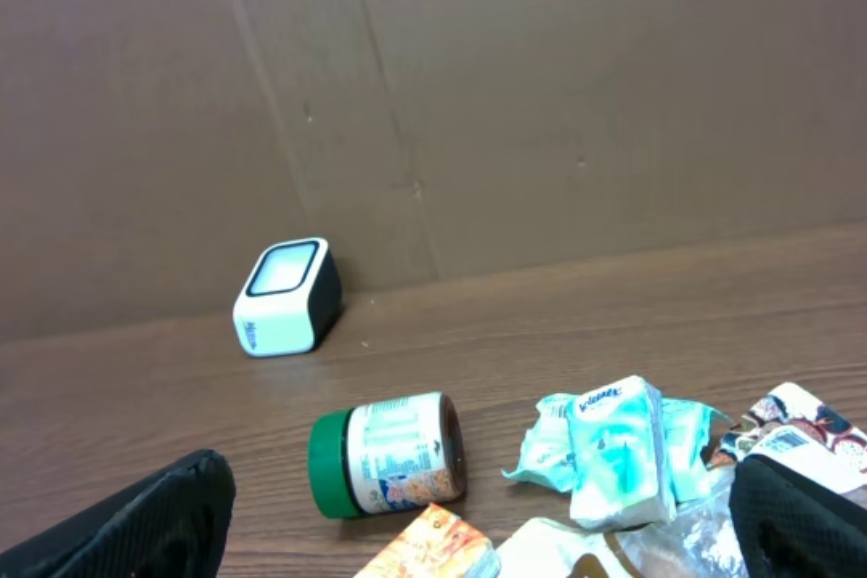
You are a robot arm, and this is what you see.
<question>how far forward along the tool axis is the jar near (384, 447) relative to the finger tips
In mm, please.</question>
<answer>163 millimeters</answer>
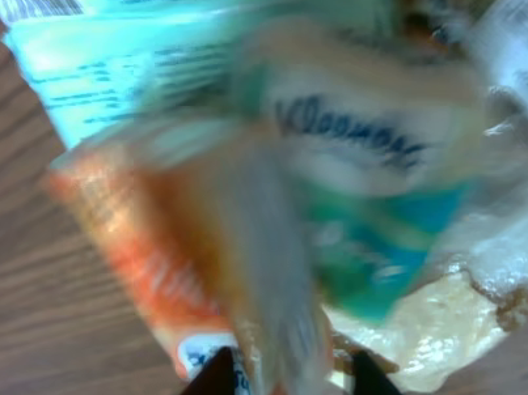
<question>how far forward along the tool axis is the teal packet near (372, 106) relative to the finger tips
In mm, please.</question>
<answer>24 millimeters</answer>
